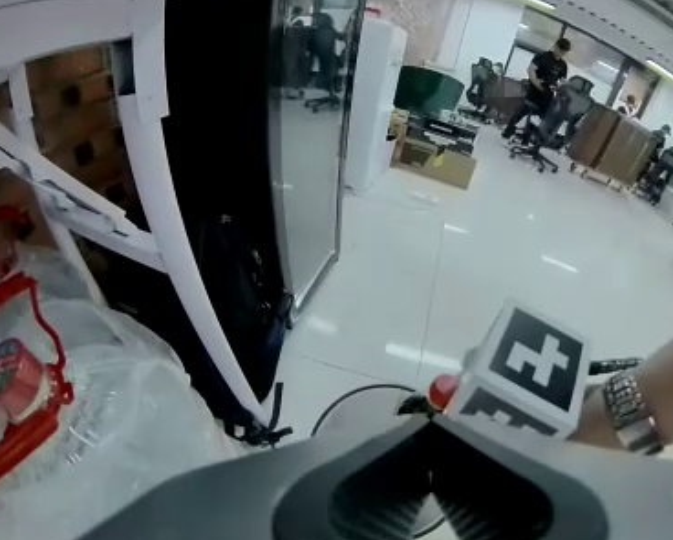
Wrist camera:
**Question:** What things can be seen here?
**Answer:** A clear plastic bag, a white frame, a black bag, a glass panel, a black-and-white marker cube, a wristwatch, cardboard boxes, office chairs and people.

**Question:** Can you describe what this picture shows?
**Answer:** A wide-angle view from a gripper shows a bright office with a shiny white floor, a white frame and clear plastic bag on the left, and office chairs and a person in black in the background.

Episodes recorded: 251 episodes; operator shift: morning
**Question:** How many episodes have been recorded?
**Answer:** 251 episodes

**Question:** Need to know the nearer one: the surface at (584,288) or the point at pixel (240,132).
**Answer:** point at pixel (240,132)

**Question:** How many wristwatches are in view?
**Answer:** One wristwatch.

